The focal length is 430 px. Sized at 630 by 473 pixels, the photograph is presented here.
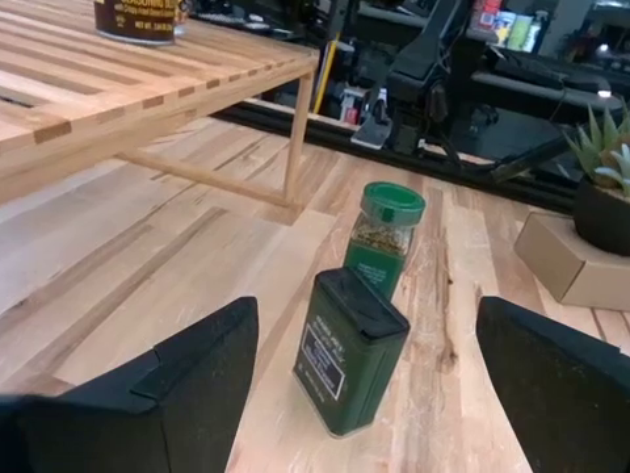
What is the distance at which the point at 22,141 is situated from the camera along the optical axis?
125 millimetres

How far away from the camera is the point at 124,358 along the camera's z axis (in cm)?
27.7

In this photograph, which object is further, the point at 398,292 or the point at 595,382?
the point at 398,292

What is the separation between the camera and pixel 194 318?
318 millimetres

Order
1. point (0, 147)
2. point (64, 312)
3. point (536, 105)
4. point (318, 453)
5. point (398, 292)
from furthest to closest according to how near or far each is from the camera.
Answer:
1. point (536, 105)
2. point (398, 292)
3. point (64, 312)
4. point (318, 453)
5. point (0, 147)

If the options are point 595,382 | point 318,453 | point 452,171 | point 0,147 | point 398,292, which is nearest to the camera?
point 595,382

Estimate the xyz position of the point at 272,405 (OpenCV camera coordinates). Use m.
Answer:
(-0.027, 0.105, 0.263)

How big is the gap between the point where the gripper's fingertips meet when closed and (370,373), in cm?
13.2

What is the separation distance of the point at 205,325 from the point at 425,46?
605 millimetres

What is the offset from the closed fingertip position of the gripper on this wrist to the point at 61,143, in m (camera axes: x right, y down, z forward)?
(-0.094, -0.051, 0.030)

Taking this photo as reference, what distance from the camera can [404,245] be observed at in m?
0.300

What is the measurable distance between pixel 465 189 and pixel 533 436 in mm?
595

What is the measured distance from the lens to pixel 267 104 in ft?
2.569

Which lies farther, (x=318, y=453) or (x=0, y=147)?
(x=318, y=453)

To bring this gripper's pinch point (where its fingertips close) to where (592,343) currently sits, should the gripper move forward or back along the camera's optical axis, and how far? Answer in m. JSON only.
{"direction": "back", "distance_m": 0.034}

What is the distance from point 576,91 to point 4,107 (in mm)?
1059

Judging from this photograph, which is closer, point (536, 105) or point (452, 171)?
point (452, 171)

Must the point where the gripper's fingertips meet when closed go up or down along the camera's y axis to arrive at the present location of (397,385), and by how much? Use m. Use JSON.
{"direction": "down", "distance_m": 0.083}

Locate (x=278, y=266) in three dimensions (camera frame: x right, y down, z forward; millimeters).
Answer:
(-34, 28, 395)

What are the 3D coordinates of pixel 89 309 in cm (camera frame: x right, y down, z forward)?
(-16.5, 5.4, 31.1)

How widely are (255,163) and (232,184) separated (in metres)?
0.093

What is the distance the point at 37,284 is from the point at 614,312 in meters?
0.519

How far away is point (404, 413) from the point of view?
0.275 m

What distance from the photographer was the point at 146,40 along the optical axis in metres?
0.274

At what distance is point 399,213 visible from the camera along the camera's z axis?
0.953 ft

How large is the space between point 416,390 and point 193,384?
10.09 inches

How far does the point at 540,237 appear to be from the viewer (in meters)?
0.452
